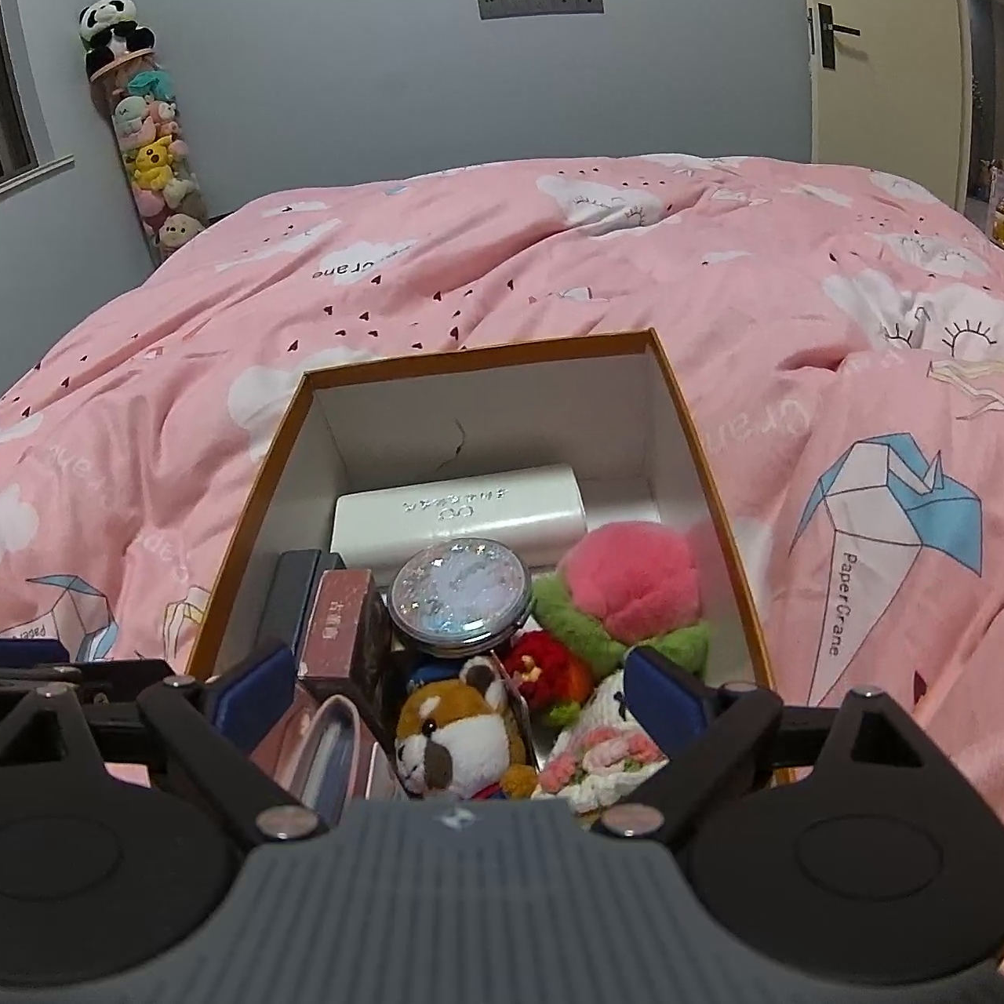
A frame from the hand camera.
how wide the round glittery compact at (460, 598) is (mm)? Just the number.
68
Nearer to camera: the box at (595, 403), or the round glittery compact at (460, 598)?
round glittery compact
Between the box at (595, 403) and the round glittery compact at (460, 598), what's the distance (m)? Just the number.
0.160
